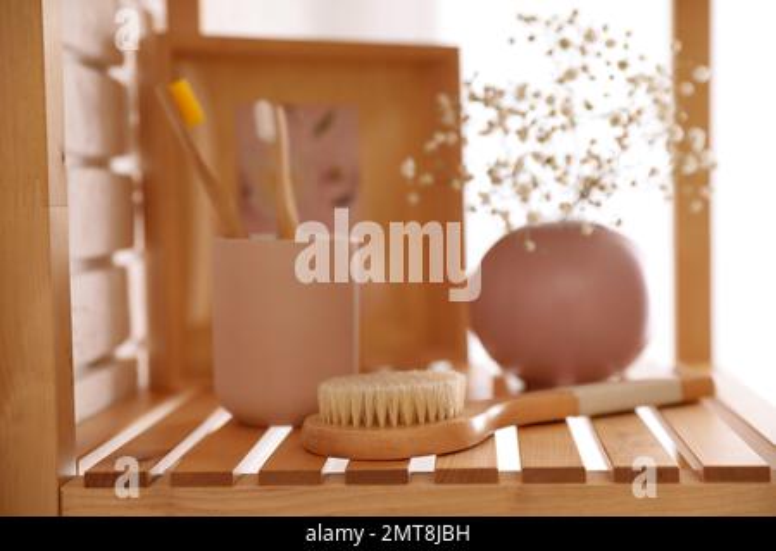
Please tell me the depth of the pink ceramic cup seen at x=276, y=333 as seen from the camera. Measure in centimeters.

89.8cm

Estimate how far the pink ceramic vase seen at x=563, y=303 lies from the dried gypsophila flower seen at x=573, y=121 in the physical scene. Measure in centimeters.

12.1cm

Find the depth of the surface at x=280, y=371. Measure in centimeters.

89.8cm

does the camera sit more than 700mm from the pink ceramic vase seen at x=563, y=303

yes

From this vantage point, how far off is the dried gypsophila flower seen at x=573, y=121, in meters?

0.972m

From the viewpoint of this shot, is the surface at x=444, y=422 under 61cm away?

no

